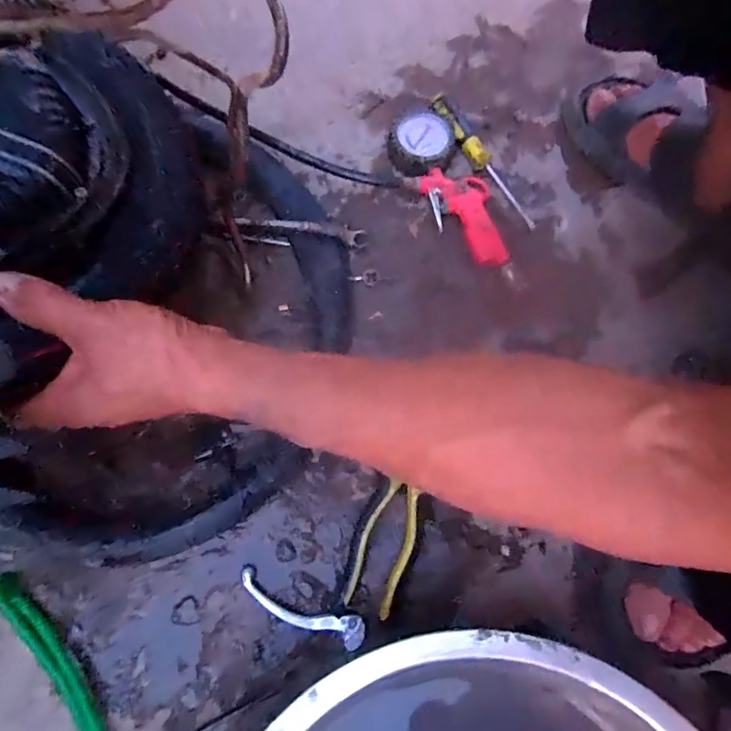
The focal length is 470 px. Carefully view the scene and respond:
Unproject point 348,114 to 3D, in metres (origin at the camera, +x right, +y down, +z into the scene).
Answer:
(-0.020, -0.297, 0.558)

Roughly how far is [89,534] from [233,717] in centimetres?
18.6

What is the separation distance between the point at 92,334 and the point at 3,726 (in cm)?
36.2

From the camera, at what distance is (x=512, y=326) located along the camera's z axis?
489 mm

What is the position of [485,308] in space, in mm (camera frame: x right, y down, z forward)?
(126, -60, 494)

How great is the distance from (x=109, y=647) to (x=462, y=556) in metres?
0.310

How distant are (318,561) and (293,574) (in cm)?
2.4

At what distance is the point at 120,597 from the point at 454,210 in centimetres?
48.5

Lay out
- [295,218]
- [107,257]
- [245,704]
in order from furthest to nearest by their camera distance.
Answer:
1. [295,218]
2. [107,257]
3. [245,704]

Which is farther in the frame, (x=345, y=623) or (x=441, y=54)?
(x=441, y=54)

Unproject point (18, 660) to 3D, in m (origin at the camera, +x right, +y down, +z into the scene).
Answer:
(-0.285, 0.242, 0.387)

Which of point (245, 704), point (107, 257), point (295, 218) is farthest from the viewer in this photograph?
point (295, 218)

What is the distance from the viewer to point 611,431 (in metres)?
0.208

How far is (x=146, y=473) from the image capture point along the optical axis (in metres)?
0.425

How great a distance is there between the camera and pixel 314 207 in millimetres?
510

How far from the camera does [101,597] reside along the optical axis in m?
0.400

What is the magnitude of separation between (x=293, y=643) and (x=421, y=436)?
0.264m

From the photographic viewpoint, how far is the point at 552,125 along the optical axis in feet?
1.853

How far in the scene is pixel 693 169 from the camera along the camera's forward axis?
1.587 feet

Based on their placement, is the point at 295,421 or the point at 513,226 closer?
the point at 295,421

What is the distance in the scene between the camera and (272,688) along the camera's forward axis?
0.377 meters

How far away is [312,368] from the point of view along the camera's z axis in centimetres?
26.0

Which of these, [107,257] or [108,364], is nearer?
[108,364]
